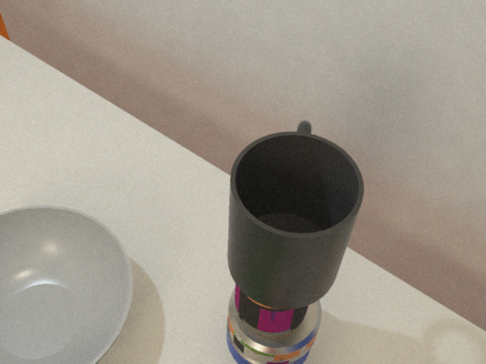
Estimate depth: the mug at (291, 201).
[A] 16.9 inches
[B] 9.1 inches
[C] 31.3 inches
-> [A] 16.9 inches
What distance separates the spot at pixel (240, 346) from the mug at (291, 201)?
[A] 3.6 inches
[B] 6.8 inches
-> [B] 6.8 inches
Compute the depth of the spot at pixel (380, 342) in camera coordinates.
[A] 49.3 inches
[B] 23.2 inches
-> [B] 23.2 inches
